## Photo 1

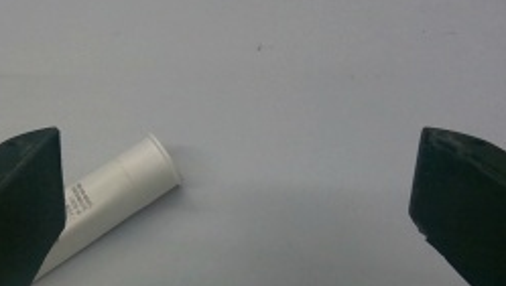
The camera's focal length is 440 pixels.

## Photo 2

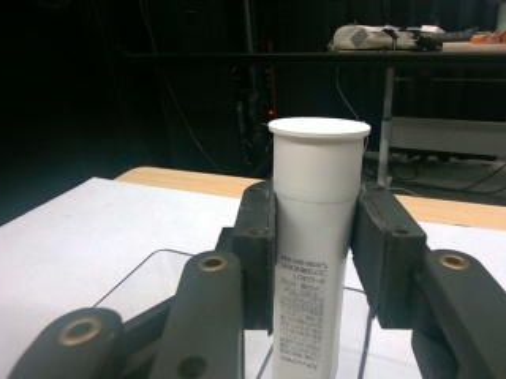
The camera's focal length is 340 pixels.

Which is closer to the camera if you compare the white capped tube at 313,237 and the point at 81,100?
The white capped tube at 313,237.
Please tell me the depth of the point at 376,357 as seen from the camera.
23.2 cm.
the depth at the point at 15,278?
36.5 cm.
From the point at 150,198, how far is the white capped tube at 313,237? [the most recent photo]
43.5 cm.
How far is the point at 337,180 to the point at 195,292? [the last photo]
4.4 cm.
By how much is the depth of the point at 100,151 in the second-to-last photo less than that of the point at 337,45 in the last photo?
94.3 cm.
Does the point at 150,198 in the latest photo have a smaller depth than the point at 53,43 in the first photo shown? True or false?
False.
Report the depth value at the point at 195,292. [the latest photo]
6.2 cm.
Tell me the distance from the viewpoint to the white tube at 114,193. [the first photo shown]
16.9 cm.
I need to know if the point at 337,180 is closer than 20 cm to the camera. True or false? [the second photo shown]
True.
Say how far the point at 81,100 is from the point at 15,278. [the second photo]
103.3 cm.
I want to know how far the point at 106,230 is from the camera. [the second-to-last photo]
17.4 cm.
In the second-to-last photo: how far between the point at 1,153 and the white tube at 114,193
9.3 cm.
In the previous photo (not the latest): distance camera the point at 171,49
24.4 cm.
